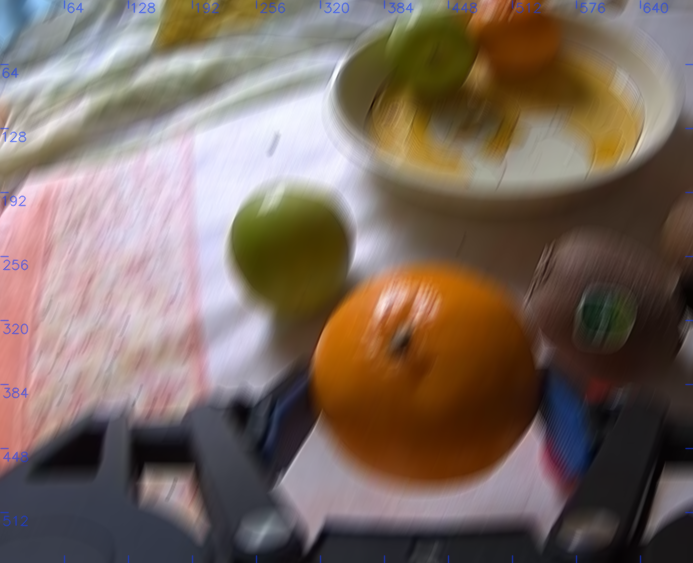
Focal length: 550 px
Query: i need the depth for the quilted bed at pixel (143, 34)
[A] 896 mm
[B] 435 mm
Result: A
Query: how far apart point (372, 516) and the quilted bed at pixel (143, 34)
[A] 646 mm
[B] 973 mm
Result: B
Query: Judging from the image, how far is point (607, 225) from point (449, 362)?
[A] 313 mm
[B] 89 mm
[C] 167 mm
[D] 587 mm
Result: C
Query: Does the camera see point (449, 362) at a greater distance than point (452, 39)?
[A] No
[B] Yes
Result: A
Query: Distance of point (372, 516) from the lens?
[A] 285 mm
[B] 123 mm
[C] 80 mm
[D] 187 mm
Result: D
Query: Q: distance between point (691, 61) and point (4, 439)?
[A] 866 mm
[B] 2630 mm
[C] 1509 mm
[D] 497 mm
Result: D
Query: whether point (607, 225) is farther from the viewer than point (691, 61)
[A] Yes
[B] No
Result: B
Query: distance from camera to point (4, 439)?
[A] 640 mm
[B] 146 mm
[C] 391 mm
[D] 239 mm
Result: D
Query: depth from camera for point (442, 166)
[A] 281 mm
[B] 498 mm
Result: A
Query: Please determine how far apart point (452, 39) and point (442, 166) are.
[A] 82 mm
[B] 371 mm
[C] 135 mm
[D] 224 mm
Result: A
